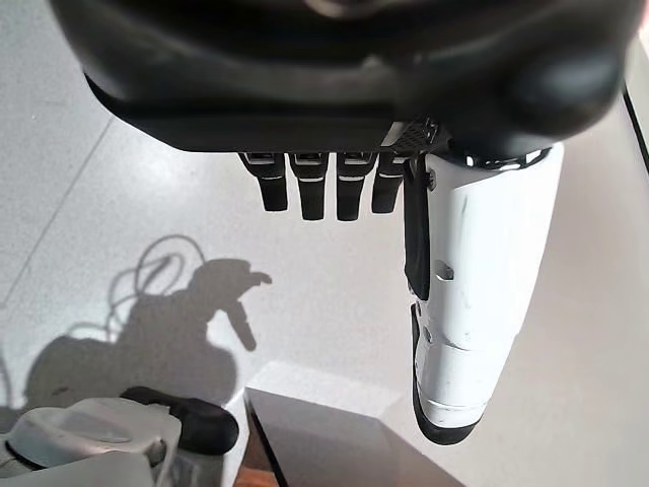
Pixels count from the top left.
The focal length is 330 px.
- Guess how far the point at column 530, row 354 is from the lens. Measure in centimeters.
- 83.9 centimeters
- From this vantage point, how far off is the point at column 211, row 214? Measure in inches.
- 23.8 inches
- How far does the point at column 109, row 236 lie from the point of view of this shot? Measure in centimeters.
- 53.3 centimeters
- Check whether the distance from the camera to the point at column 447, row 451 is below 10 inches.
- no
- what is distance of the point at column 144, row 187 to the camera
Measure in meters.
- 0.572 meters
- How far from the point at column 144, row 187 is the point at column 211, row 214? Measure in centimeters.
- 11.9 centimeters
